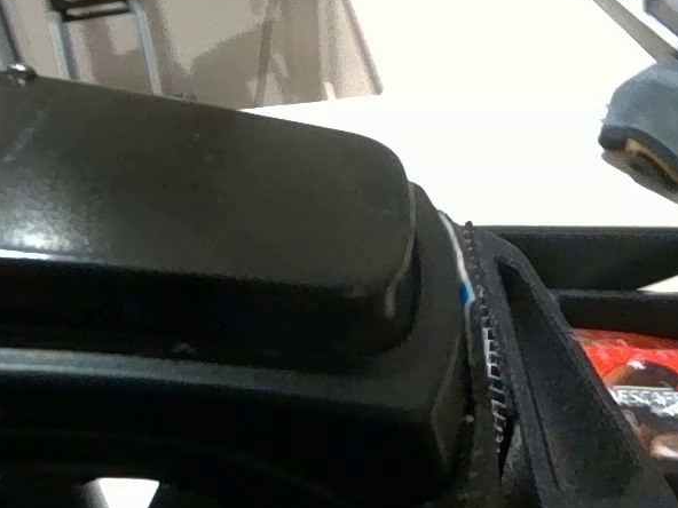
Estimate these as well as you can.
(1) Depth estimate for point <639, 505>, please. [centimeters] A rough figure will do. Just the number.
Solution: 7
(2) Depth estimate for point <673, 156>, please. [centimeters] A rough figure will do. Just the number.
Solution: 50
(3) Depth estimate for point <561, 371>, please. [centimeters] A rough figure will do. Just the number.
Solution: 9
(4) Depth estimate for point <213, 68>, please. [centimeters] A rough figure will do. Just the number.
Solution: 172
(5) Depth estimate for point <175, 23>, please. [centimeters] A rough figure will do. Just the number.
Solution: 163
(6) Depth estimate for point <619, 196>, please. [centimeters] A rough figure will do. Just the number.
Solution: 50
